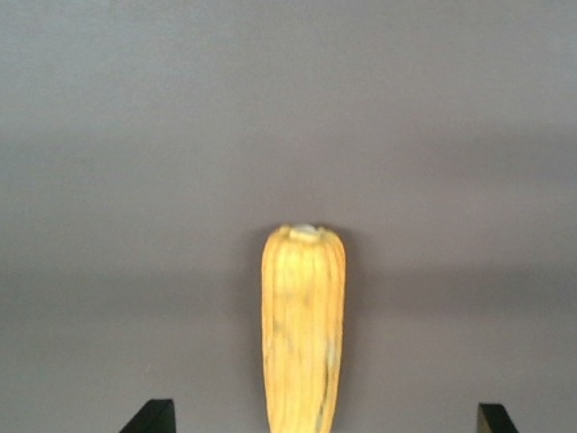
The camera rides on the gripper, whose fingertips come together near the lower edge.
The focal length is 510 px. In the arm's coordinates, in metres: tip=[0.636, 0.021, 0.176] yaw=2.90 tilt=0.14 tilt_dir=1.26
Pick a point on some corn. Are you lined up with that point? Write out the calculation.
Corn: at (303, 262)
Going straight down, the gripper lands at: (345, 269)
Gap right in the image ≈ -0.024 m
Gap up in the image ≈ 0.009 m
Image right, in the arm's axes = (cos(yaw), sin(yaw)) = (cos(2.90), sin(2.90)) = (-0.971, 0.239)
Image up, in the arm's axes = (-sin(yaw), cos(yaw)) = (-0.239, -0.971)
Move = gap right × image right + gap up × image up = -0.024 × (-0.971, 0.239) + 0.009 × (-0.239, -0.971) = (0.021, -0.014) m
New position = tip + move = (0.636, 0.021) + (0.021, -0.014) = (0.657, 0.007) m
Distance to move = √(0.021² + (-0.014)²) = 0.025 m
Lined up (within 0.02 m)? 0.025 ≥ 0.02, so no
